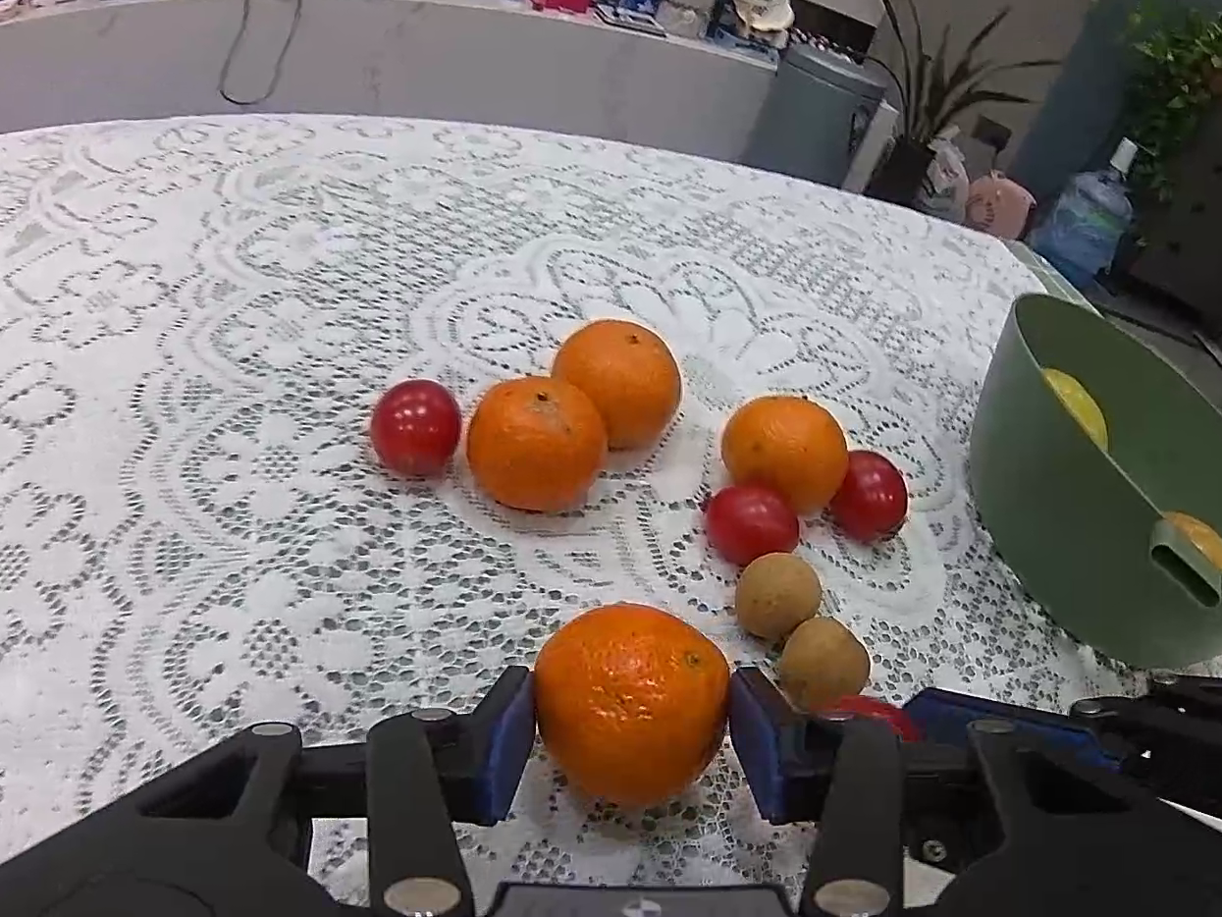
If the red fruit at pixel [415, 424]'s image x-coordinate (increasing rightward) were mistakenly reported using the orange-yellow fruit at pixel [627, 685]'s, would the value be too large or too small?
Too large
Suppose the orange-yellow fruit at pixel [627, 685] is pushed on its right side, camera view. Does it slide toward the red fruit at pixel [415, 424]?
Yes
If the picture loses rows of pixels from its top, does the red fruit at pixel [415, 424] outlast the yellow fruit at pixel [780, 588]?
No
